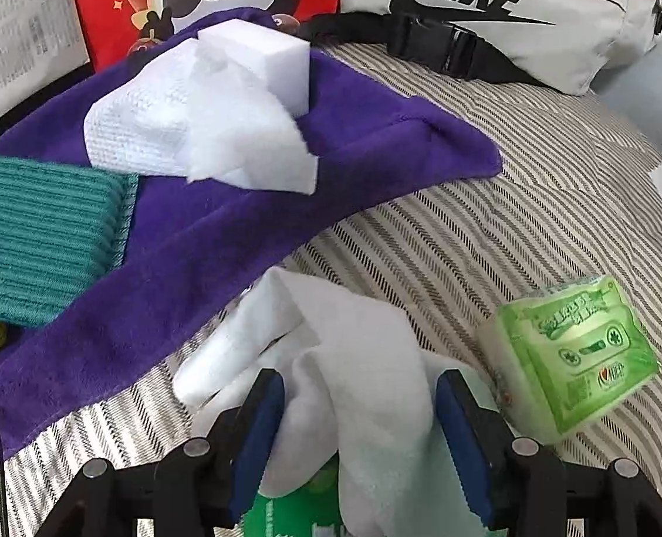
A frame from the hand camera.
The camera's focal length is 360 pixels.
(1) Using depth, how far is pixel (376, 500) from pixel (201, 327)?
Solution: ~9.2 centimeters.
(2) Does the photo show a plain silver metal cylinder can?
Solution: Nope.
(3) Let me know whether the crumpled white cloth at (359, 348) is farther from the camera than 15 centimeters.
Solution: Nope.
(4) Where in the image do you see the striped bedding, and how far from the camera (in centimetres)?
Solution: (513, 207), 17.9 centimeters
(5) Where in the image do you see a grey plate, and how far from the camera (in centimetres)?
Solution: Not found.
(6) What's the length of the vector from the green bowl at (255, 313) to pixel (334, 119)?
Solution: Green bowl not visible.
(7) Tell me the distance from the camera to the green tissue pack at (570, 348).
Solution: ~11.0 centimeters.
